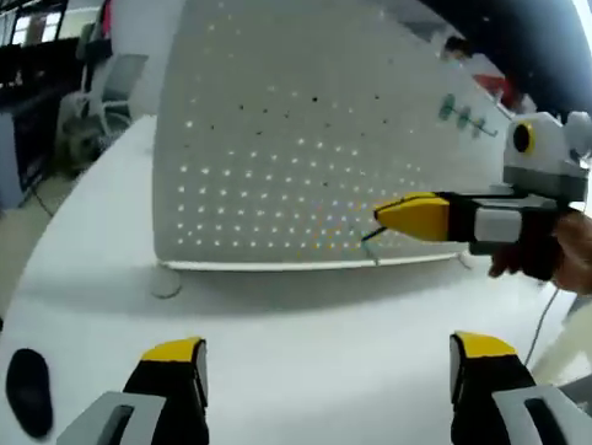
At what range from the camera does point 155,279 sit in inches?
12.59

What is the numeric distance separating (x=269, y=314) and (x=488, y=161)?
508mm

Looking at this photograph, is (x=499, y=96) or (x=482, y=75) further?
(x=482, y=75)

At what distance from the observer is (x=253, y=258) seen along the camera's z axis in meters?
0.384

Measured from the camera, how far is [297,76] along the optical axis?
0.817 ft

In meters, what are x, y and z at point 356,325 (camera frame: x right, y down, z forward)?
(0.085, 0.149, 0.350)

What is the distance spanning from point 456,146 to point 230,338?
0.452 m

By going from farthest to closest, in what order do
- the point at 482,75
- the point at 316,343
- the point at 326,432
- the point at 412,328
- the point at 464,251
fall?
1. the point at 482,75
2. the point at 464,251
3. the point at 412,328
4. the point at 316,343
5. the point at 326,432

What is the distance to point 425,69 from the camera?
27.4cm

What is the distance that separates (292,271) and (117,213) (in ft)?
1.120

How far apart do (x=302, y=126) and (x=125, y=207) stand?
371mm

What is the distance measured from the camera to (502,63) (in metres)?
2.532

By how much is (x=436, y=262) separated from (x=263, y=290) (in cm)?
42.2

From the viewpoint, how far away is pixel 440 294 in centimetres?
45.0

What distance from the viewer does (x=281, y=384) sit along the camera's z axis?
0.251 metres

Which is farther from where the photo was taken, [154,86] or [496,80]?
[496,80]

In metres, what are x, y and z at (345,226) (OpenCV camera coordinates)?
(0.077, 0.007, 0.403)

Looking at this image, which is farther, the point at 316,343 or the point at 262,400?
the point at 316,343

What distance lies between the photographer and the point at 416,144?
346 millimetres

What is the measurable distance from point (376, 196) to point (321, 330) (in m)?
0.213

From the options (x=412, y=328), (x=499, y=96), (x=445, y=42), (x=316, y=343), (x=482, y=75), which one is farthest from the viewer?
(x=482, y=75)

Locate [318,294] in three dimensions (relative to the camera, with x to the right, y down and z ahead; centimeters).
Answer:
(3.3, 11.0, 38.7)

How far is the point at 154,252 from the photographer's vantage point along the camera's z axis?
359 millimetres
